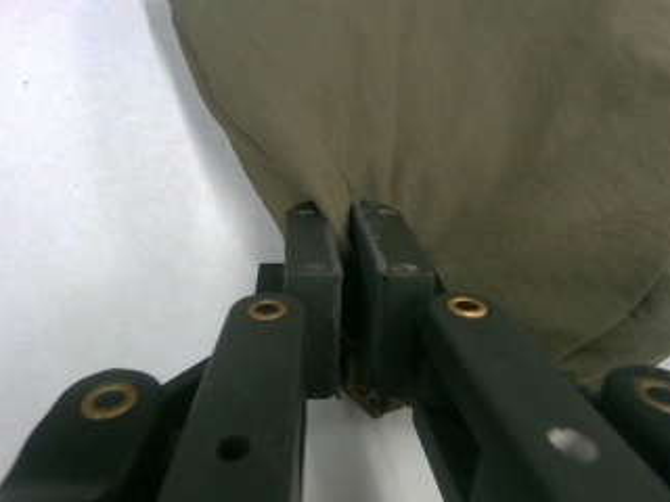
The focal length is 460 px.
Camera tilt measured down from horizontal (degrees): 66 degrees
